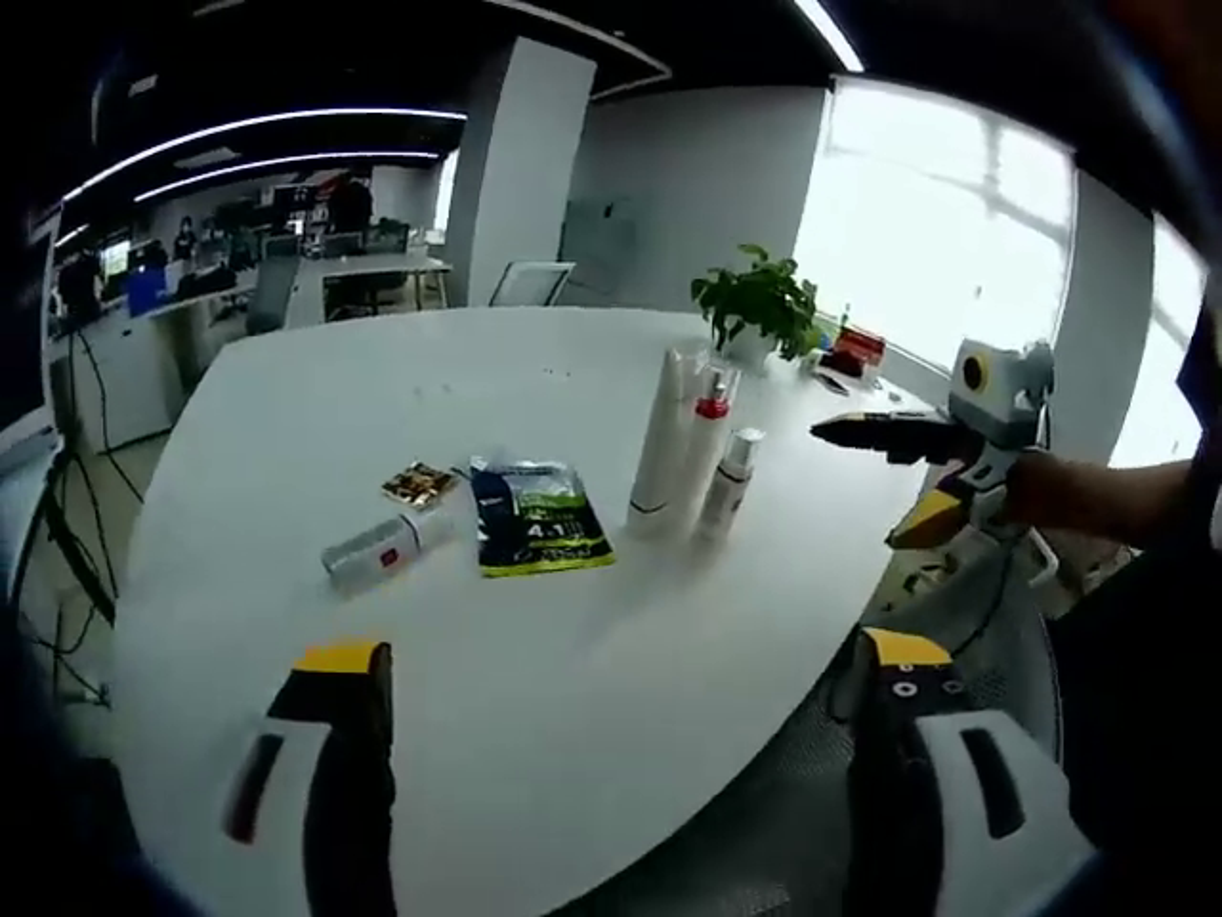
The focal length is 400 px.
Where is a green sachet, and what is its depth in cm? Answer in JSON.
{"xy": [537, 516], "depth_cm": 37.7}
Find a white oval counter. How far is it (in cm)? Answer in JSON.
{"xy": [287, 478], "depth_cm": 33.6}
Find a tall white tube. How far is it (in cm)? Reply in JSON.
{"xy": [663, 436], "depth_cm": 33.1}
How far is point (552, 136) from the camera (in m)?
2.291
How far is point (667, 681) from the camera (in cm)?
25.5
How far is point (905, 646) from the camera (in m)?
0.080
